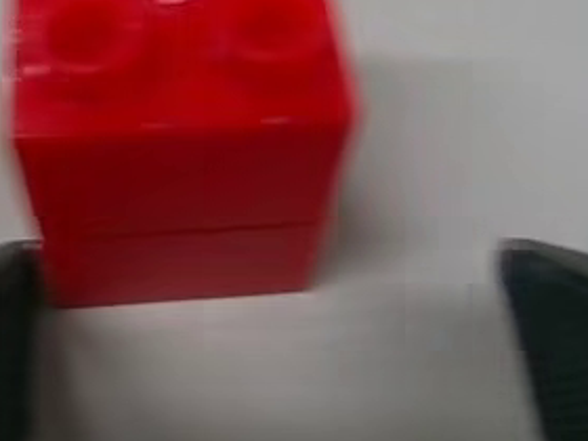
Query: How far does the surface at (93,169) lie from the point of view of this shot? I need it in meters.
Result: It's roughly 0.078 m from the lens.
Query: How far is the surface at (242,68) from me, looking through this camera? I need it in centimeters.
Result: 7.7 cm or so.
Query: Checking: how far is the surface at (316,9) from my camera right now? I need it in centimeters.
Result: Looks like 8.0 cm.
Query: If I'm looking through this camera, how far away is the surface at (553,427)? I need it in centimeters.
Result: The depth is 9.1 cm.
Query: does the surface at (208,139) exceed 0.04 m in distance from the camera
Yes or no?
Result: yes
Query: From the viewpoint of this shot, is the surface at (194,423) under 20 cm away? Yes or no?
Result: yes
